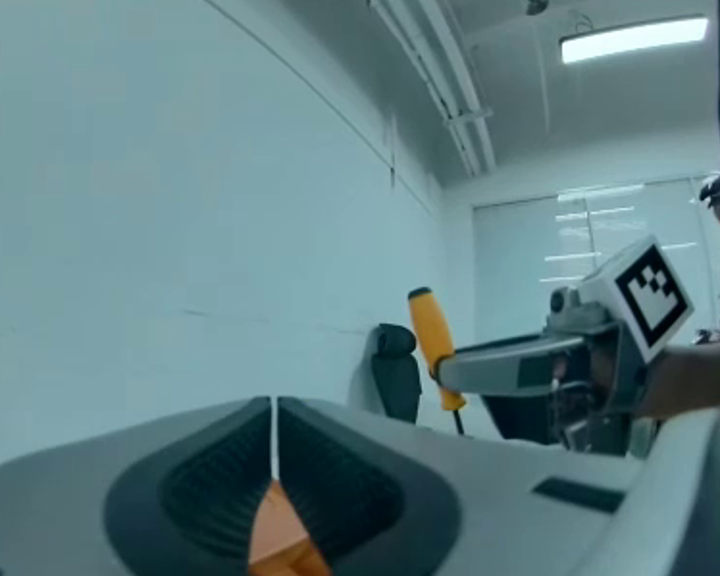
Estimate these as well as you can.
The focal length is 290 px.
Of the spot at (420,155) and the spot at (276,103), the more distant from the viewpoint is the spot at (420,155).
Between the spot at (541,160) and the spot at (366,392), the lens is nearest to the spot at (366,392).
The spot at (530,282) is at a depth of 276cm.
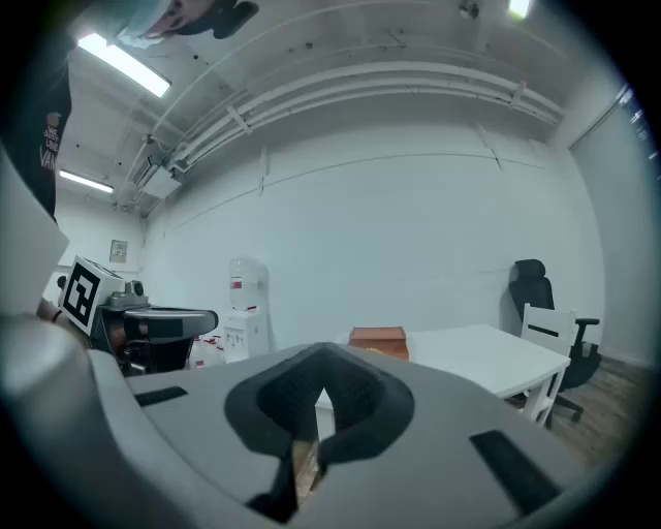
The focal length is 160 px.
Of the spot at (443,244) and the spot at (192,259), the more distant from the viewpoint is the spot at (192,259).
Between the spot at (234,275) and the spot at (344,130), the lens is nearest to the spot at (234,275).
The spot at (293,220) is at a depth of 138cm.
